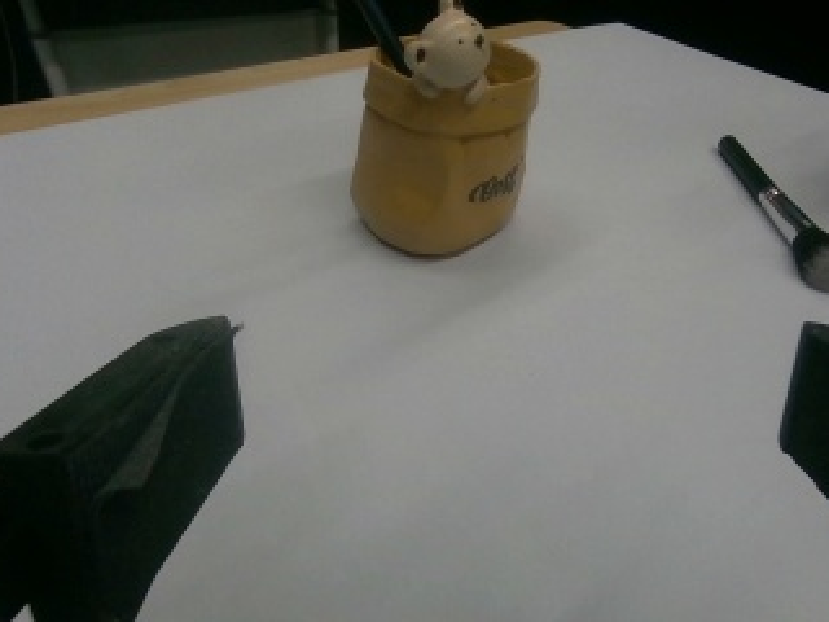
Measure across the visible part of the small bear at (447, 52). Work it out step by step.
Actual span ≈ 3.1 cm
Edge pixels: (420, 32), (486, 83)
Span in pixels = √((486 - 420)² + (83 - 32)²) = 83 px
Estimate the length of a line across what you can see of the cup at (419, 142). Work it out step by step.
Actual span ≈ 7.4 cm
Edge pixels: (360, 135), (525, 157)
Span in pixels = √((525 - 360)² + (157 - 135)²) = 166 px
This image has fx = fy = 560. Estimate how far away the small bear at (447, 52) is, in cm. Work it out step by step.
Distance = focal length × actual span / span in pixels = 560 × 3.1 / 83 = 20.9 cm
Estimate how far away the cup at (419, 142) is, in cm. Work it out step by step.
Distance = focal length × actual span / span in pixels = 560 × 7.4 / 166 = 25.0 cm
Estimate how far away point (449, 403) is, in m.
0.20
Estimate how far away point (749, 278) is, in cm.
27.6
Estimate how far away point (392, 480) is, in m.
0.17
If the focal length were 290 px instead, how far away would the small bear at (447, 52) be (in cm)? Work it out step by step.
Distance = focal length × actual span / span in pixels = 290 × 3.1 / 83 = 10.8 cm
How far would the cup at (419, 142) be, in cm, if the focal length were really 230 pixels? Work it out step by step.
Distance = focal length × actual span / span in pixels = 230 × 7.4 / 166 = 10.3 cm
